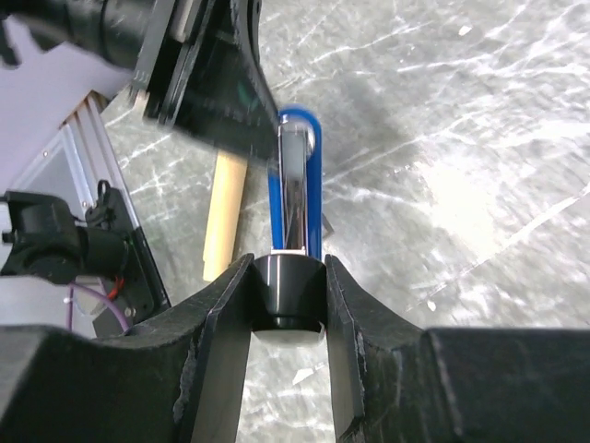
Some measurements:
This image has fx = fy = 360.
Pixel 513,233 lies at roughly 291 mm from the camera.
Pixel 303,269 appears at a camera distance of 128 mm.
By my estimate, pixel 147,282 is 449 mm from the camera.
The camera is separated from pixel 466,247 by 305 mm.
Pixel 209,185 has a depth from the camera of 448 mm.
The z-distance from the camera to pixel 116,101 is 571 mm.
